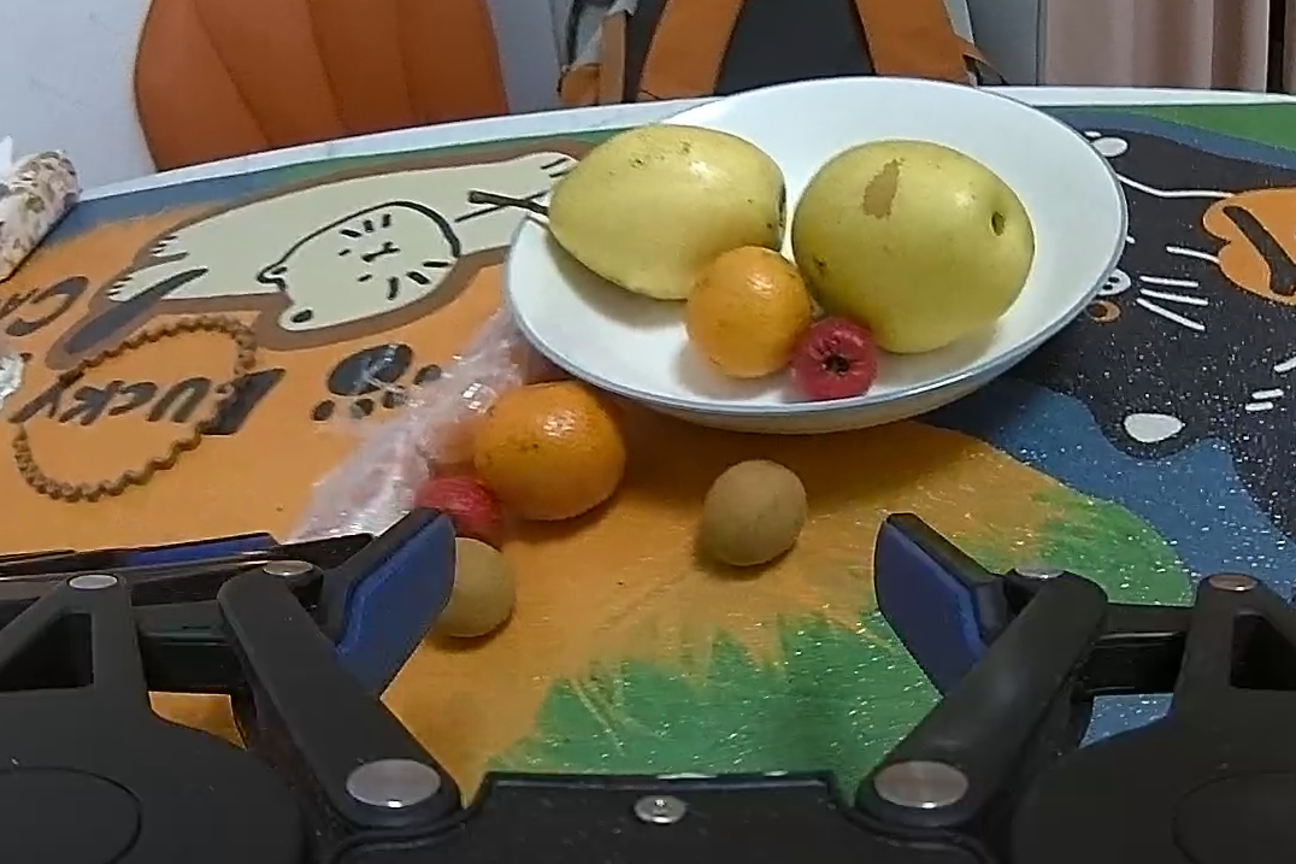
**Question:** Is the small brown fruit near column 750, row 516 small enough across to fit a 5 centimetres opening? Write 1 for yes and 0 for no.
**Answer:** 1

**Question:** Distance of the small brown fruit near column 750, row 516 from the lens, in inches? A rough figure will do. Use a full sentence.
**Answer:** The small brown fruit near column 750, row 516 has a depth from the camera of 9 inches.

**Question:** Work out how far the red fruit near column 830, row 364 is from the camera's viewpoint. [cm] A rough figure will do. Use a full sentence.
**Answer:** From the viewpoint of this photo, the red fruit near column 830, row 364 is 25 centimetres away.

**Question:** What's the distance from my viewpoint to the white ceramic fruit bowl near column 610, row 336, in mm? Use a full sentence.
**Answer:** The distance from the camera to the white ceramic fruit bowl near column 610, row 336 is 295 millimetres.

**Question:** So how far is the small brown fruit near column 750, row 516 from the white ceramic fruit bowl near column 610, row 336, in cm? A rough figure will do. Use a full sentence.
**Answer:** The distance from the small brown fruit near column 750, row 516 to the white ceramic fruit bowl near column 610, row 336 is 10 centimetres.

